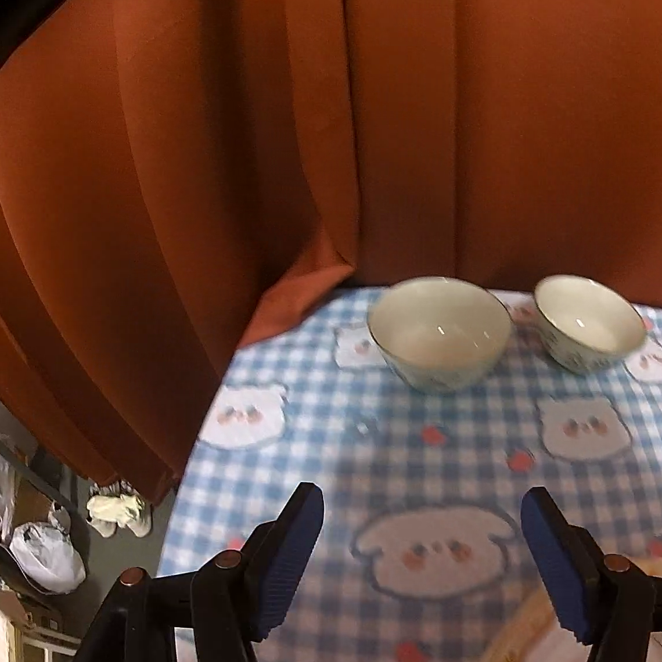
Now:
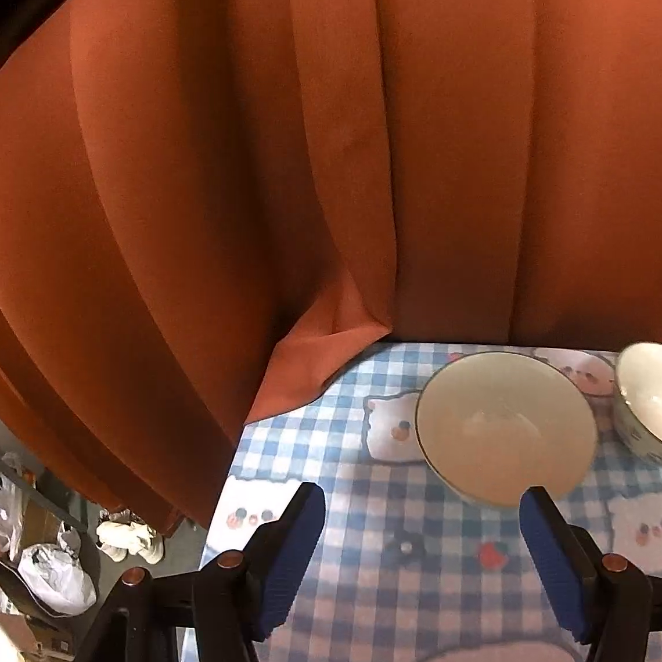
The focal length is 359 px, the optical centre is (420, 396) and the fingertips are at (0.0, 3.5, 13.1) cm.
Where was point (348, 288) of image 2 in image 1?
[322, 238]
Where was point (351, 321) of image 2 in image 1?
[324, 263]
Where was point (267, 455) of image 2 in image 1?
[254, 369]
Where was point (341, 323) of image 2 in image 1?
[317, 265]
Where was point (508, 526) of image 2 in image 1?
[448, 413]
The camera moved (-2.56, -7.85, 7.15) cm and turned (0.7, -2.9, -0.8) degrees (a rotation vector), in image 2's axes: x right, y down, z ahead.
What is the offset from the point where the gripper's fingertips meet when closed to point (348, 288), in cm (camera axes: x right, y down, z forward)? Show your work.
In image 1: (322, 238)
Lens distortion: too large to triangulate
Estimated depth ≈ 29.7 cm
Right of the camera ≈ -6.3 cm
Down from the camera ≈ -9.3 cm
From the fingertips = (right, down, depth) - fingertips = (-6.3, -9.3, 29.7) - (0.0, 3.5, 13.1) = (-6.3, -12.8, 16.6) cm
Is that point where the fingertips would close? no
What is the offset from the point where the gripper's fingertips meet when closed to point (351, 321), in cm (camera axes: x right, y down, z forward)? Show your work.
In image 1: (324, 263)
Lens distortion: too large to triangulate
Estimated depth ≈ 30.4 cm
Right of the camera ≈ -6.1 cm
Down from the camera ≈ -6.5 cm
From the fingertips = (right, down, depth) - fingertips = (-6.1, -6.5, 30.4) - (0.0, 3.5, 13.1) = (-6.1, -10.0, 17.3) cm
Is that point where the fingertips would close? no
